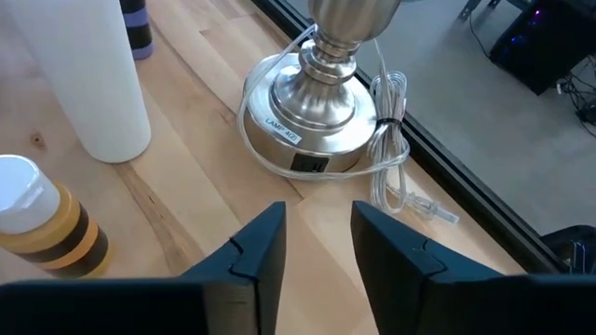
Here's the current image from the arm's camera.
### Would the brown-striped bottle near (x=42, y=228) be on the left or right hand side of a person looking over the camera's shoulder?
left

### If the items were listed from top to bottom as they appear in the image, would the brown-striped bottle near (x=42, y=228) come after the white bottle near (x=93, y=84)?
yes

